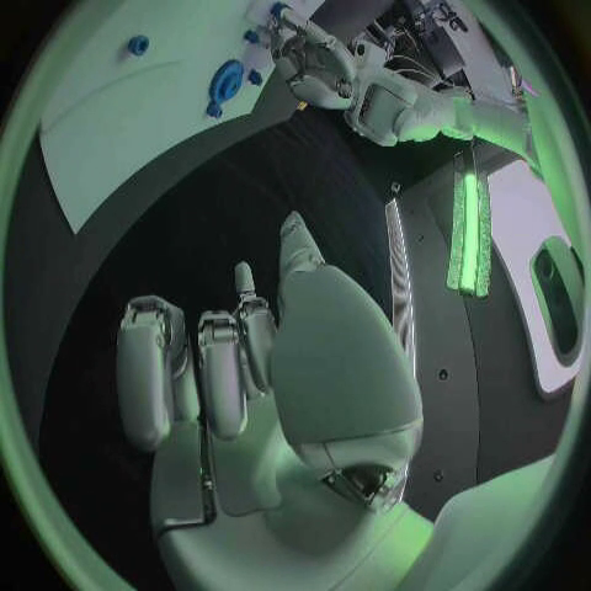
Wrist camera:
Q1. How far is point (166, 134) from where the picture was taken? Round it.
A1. Roughly 15cm

